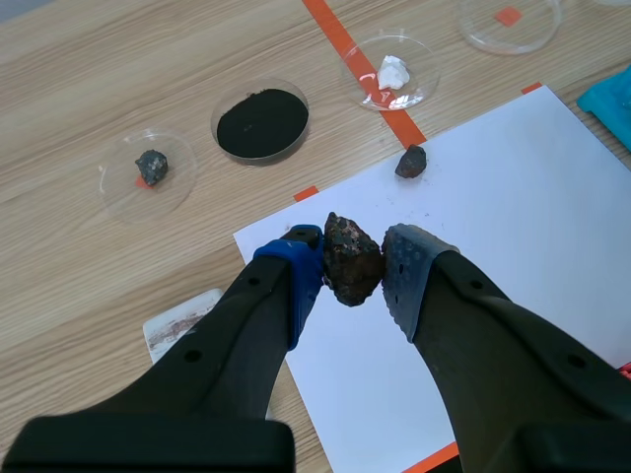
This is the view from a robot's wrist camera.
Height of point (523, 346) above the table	194 mm
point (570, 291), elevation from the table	0 mm
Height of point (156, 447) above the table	227 mm
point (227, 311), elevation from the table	191 mm
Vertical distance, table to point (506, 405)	184 mm
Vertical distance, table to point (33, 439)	227 mm
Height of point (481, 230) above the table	0 mm
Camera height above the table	278 mm
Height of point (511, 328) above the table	191 mm
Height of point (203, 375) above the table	204 mm
